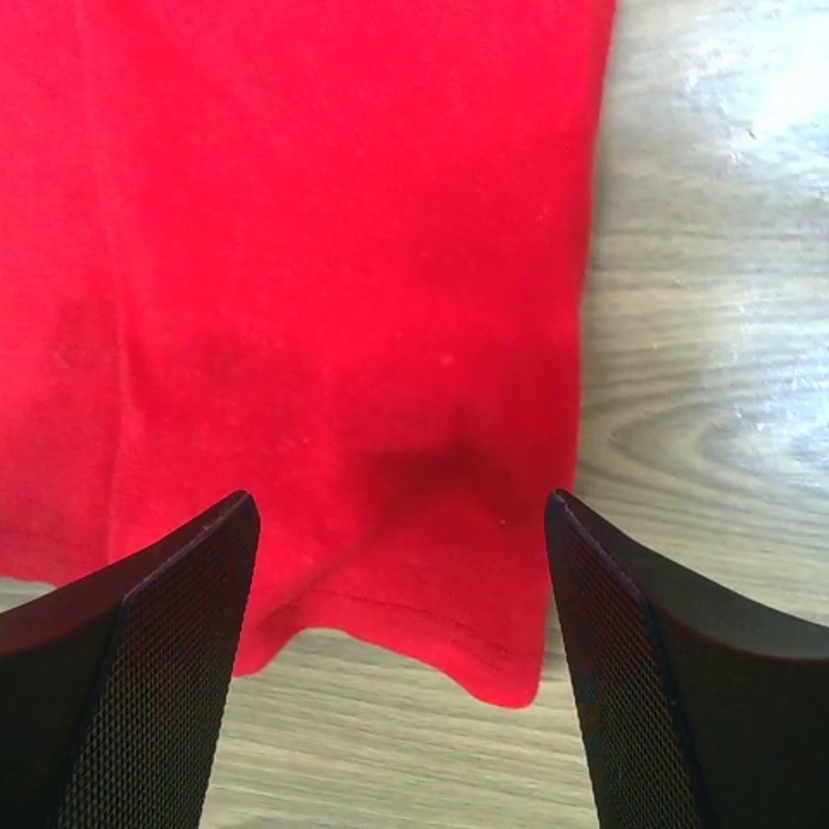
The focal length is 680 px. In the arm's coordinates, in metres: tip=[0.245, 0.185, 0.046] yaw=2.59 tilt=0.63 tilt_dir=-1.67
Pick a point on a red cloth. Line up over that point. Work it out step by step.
Red cloth: at (202, 249)
Spot straight below the gripper: (433, 461)
Offset right in the image ~ -0.061 m
Offset up in the image ~ 0.053 m
Image right, in the arm's axes = (cos(yaw), sin(yaw)) = (cos(2.59), sin(2.59)) = (-0.852, 0.524)
Image up, in the arm's axes = (-sin(yaw), cos(yaw)) = (-0.524, -0.852)
Move = offset right * image right + offset up * image up = -0.061 * (-0.852, 0.524) + 0.053 * (-0.524, -0.852) = (0.024, -0.077) m
Target = tip + move = (0.245, 0.185) + (0.024, -0.077) = (0.269, 0.108) m
Length of the move = sqrt(0.024**2 + (-0.077)**2) = 0.081 m
Already lined up (within 0.02 m)? 0.081 >= 0.02, so no
